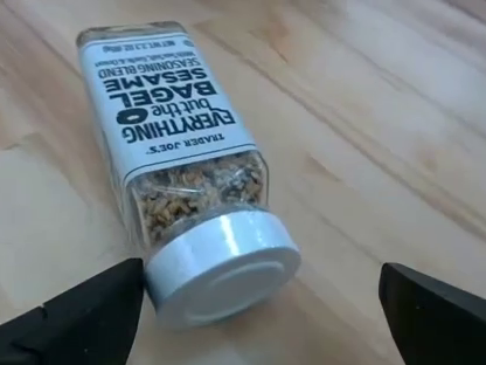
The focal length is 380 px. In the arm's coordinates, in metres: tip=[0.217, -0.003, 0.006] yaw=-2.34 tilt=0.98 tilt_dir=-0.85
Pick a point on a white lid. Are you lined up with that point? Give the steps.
White lid: at (230, 261)
Spot straight below the gripper: (266, 277)
Offset right in the picture ≈ -0.012 m
Offset up in the picture ≈ -0.003 m
Picture right, in the arm's axes = (cos(yaw), sin(yaw)) = (cos(-2.34), sin(-2.34)) = (-0.696, -0.718)
Picture up, in the arm's axes = (-sin(yaw), cos(yaw)) = (0.718, -0.696)
Move = offset right * picture right + offset up * picture up = -0.012 * (-0.696, -0.718) + (-0.003) * (0.718, -0.696) = (0.006, 0.011) m
New position = tip + move = (0.217, -0.003) + (0.006, 0.011) = (0.223, 0.008) m
Distance to move = sqrt(0.006^2 + 0.011^2) = 0.013 m
Lined up (within 0.02 m)? 0.013 < 0.02, so yes
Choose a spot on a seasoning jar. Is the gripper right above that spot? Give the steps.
Seasoning jar: at (188, 169)
Spot straight below the gripper: (266, 277)
Offset right in the picture ≈ -0.024 m
Offset up in the picture ≈ 0.023 m
Picture right, in the arm's axes = (cos(yaw), sin(yaw)) = (cos(-2.34), sin(-2.34)) = (-0.696, -0.718)
Picture up, in the arm's axes = (-sin(yaw), cos(yaw)) = (0.718, -0.696)
Move = offset right * picture right + offset up * picture up = -0.024 * (-0.696, -0.718) + 0.023 * (0.718, -0.696) = (0.033, 0.001) m
New position = tip + move = (0.217, -0.003) + (0.033, 0.001) = (0.250, -0.002) m
Distance to move = sqrt(0.033^2 + 0.001^2) = 0.033 m
Lined up (within 0.02 m)? 0.033 >= 0.02, so no
